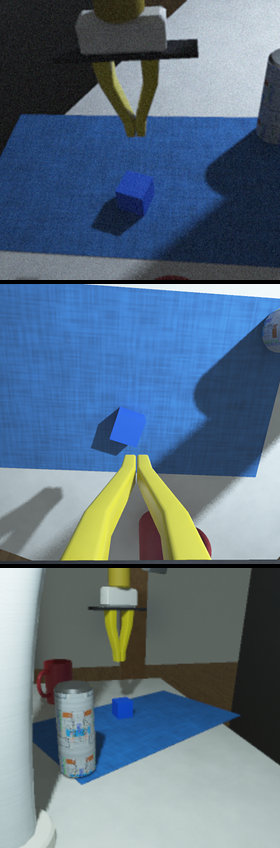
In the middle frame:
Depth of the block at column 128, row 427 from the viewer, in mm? The block at column 128, row 427 sits about 264 mm away.
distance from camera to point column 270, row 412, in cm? Point column 270, row 412 sits about 30.1 cm away.
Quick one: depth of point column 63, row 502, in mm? 340 mm or so.
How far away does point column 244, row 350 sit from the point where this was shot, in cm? About 27.5 cm from the camera.
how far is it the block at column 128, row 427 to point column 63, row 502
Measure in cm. Approximately 18.2 cm.
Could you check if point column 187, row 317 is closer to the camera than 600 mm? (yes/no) Yes
